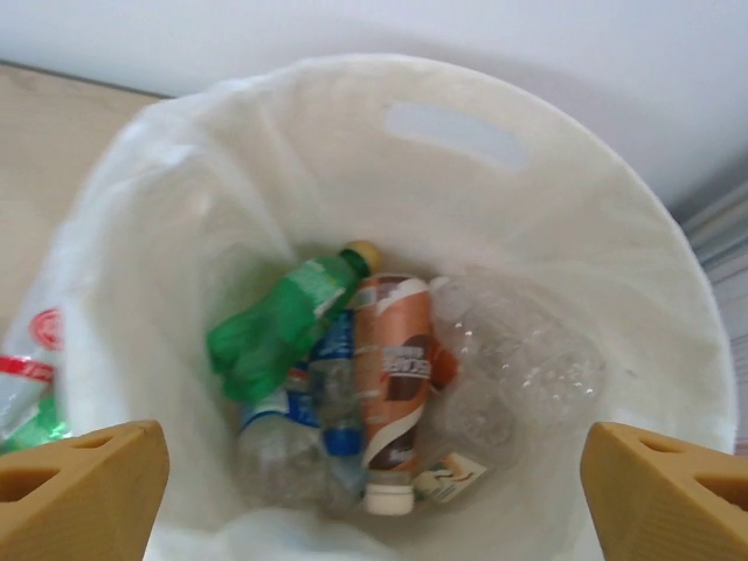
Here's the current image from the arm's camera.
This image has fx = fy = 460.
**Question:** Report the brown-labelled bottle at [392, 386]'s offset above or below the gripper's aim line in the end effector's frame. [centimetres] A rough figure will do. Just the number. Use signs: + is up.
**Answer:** -14

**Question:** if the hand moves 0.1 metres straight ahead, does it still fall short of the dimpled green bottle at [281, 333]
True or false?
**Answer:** true

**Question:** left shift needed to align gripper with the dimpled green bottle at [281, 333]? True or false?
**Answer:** true

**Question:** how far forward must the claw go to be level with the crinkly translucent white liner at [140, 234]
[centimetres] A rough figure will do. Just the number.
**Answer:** 11

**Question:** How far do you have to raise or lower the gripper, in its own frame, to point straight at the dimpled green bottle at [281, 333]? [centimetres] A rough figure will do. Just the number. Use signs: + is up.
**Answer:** -10

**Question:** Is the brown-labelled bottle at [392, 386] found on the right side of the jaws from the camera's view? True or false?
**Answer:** true

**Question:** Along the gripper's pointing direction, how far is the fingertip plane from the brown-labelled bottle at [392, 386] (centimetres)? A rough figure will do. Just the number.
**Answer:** 18

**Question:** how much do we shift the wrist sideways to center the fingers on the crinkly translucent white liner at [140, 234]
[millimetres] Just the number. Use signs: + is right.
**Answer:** -100

